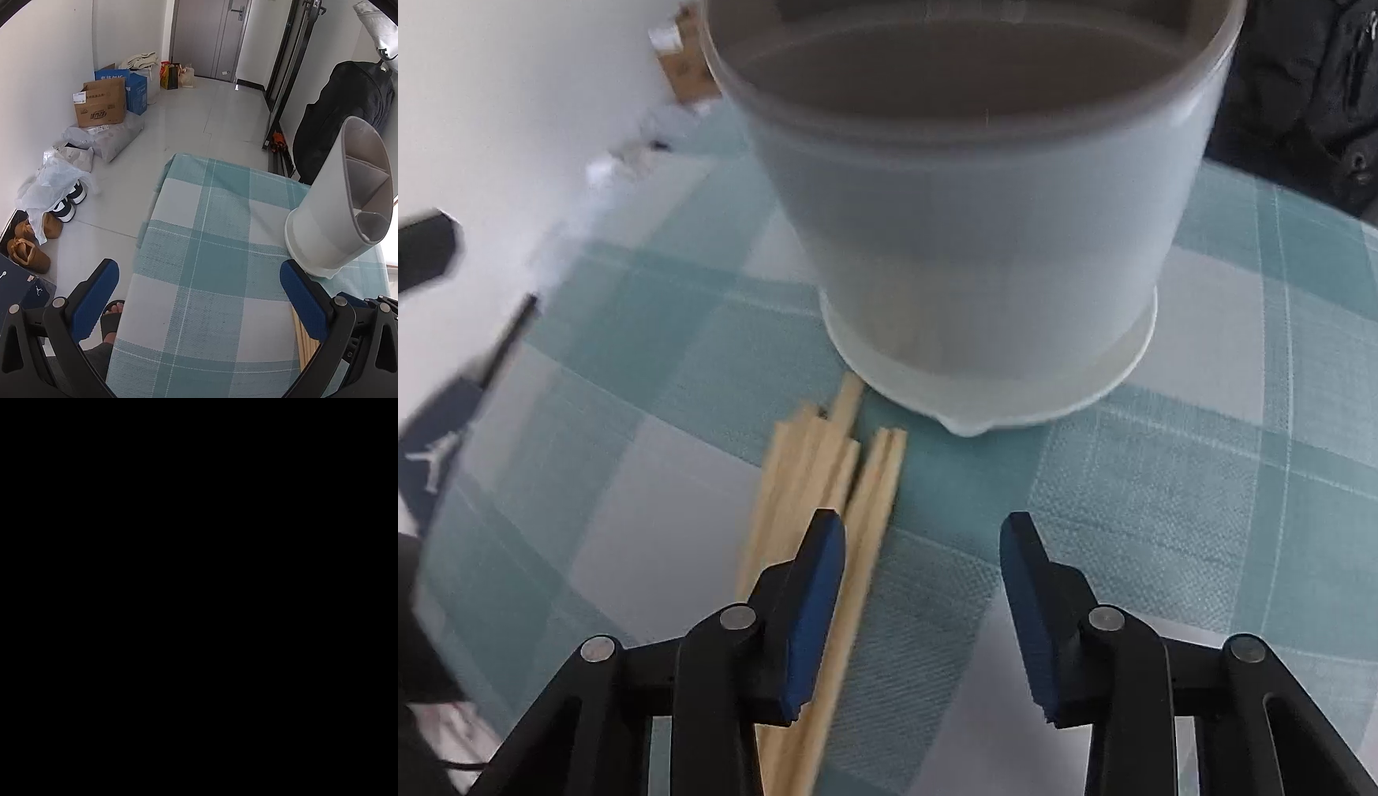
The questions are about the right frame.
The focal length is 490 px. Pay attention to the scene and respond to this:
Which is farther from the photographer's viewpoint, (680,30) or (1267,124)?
(680,30)

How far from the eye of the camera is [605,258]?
224mm

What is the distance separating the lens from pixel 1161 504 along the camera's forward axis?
12.7 centimetres

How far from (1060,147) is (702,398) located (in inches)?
5.96

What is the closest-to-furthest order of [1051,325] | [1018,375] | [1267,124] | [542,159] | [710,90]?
[1051,325] < [1018,375] < [1267,124] < [542,159] < [710,90]

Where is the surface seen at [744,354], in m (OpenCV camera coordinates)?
(-0.054, -0.016, 0.178)

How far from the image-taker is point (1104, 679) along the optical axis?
0.203 feet

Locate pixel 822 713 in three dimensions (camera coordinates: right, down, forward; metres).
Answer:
(-0.020, 0.086, 0.113)

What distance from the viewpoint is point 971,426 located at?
5.49 inches

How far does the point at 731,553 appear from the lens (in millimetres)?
144

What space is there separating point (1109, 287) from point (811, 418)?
0.099m

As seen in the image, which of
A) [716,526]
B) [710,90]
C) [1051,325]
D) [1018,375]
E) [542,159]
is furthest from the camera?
[710,90]

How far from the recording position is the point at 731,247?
208 mm

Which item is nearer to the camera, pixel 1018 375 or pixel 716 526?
pixel 1018 375

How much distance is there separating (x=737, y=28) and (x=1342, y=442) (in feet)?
0.727

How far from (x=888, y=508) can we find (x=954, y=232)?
8.5 cm

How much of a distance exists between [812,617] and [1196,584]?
0.109m

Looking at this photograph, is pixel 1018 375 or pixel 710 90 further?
pixel 710 90

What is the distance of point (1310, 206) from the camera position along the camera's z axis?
0.558 feet

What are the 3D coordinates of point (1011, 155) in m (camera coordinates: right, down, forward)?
(0.017, -0.035, 0.063)

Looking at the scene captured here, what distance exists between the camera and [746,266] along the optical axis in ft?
0.658

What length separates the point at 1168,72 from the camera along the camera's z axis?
0.057 m

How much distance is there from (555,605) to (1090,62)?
22.8cm
